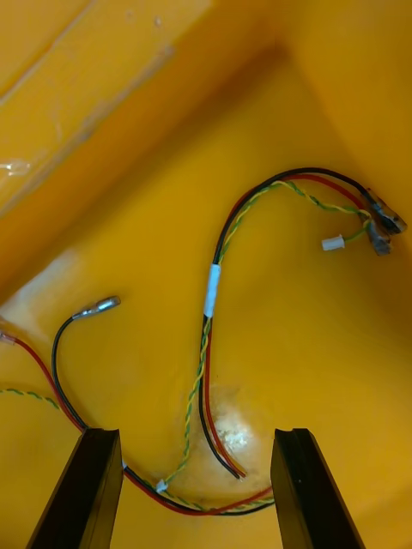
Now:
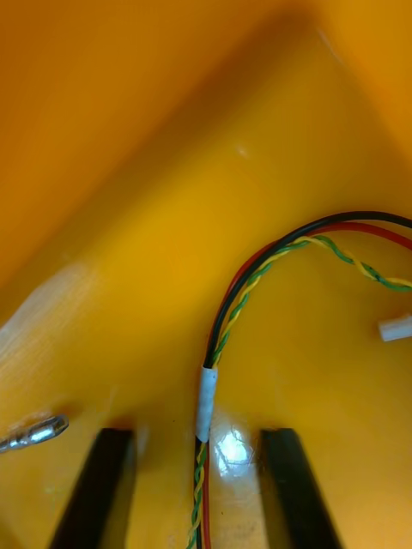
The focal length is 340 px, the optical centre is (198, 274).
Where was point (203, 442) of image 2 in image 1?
[209, 317]
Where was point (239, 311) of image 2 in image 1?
[236, 228]
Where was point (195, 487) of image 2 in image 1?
[201, 350]
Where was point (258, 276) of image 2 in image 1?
[249, 206]
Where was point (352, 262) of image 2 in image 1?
[304, 195]
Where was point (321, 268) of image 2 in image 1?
[287, 203]
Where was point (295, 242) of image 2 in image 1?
[272, 184]
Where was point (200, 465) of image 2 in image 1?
[205, 334]
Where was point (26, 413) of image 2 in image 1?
[92, 295]
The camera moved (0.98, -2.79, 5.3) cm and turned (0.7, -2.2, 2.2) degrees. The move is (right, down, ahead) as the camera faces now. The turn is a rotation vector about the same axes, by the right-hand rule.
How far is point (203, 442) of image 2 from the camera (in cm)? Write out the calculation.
Match in image 1: (209, 317)
Lens distortion: small
Without the rotation = (209, 317) rotated by (-0.7, 2.2, -2.2) degrees = (224, 321)
Shift in y = 321 − 442 = -121 px
Pixels from centre = 321 − 274 = 47 px
Depth = (focal length × move down − pixels from centre × move ahead) ÷ shift = (340 × (-2.79) − 47 × 5.3) ÷ (-121) = (-948.6 − 249.1) ÷ (-121) = -1197.7 ÷ (-121) = 9.9 cm
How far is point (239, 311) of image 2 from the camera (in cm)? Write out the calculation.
Match in image 1: (236, 228)
Lens distortion: small
Without the rotation = (236, 228) rotated by (-0.7, 2.2, -2.2) degrees = (247, 230)
Shift in y = 230 − 311 = -81 px
Pixels from centre = 230 − 274 = -44 px
Depth = (focal length × move down − pixels from centre × move ahead) ÷ shift = (340 × (-2.79) − (-44) × 5.3) ÷ (-81) = (-948.6 − (-233.2)) ÷ (-81) = -715.4 ÷ (-81) = 8.8 cm
